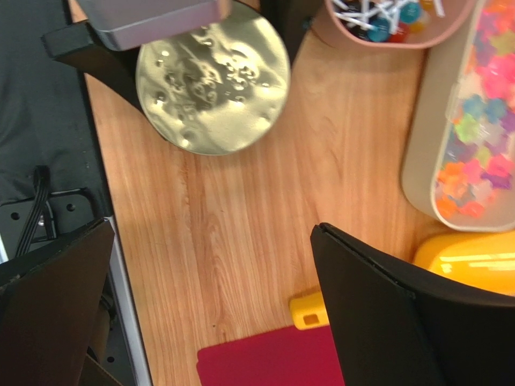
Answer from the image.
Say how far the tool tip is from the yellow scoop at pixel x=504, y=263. 27.6 cm
